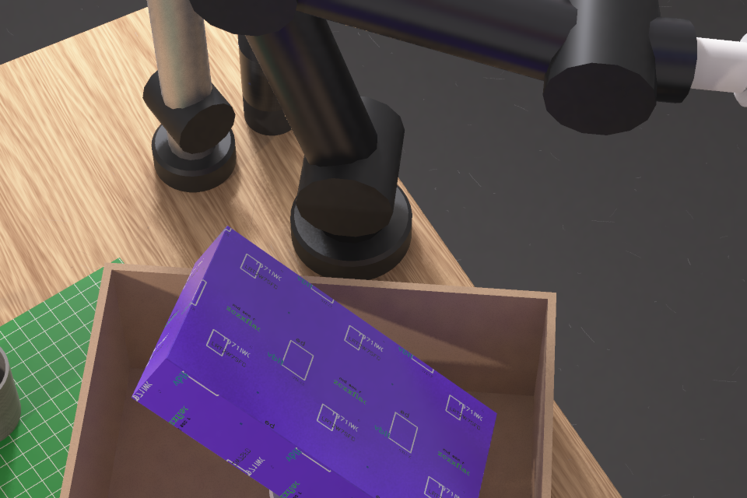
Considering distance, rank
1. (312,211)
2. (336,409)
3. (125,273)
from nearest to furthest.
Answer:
(336,409) < (125,273) < (312,211)

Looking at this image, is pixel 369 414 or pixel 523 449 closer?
pixel 369 414

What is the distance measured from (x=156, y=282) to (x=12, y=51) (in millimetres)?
1535

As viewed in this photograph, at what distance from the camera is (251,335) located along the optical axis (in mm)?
1539

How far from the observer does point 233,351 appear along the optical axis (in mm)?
1514

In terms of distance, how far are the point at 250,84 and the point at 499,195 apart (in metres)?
1.09

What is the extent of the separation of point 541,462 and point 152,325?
0.39 metres

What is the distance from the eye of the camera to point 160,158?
1.93 metres

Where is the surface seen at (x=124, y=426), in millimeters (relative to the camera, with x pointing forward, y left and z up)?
(1787, 233, -166)

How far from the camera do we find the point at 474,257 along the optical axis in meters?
2.91

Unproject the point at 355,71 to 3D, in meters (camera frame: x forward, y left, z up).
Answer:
(3.115, 0.030, 0.289)

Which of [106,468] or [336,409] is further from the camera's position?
[106,468]

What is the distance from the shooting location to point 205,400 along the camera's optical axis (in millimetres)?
1478

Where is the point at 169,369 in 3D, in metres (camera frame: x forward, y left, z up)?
(1.468, 0.157, -0.093)

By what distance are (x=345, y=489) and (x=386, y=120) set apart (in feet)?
1.45

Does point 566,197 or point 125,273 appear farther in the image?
point 566,197

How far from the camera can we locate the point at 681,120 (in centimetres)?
306.1

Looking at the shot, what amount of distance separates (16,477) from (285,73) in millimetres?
452

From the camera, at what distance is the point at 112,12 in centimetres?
318.7

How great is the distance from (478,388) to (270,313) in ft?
1.01

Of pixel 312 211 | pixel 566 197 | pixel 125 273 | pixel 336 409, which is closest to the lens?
pixel 336 409

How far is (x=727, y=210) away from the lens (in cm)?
295.9

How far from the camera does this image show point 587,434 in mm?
2730
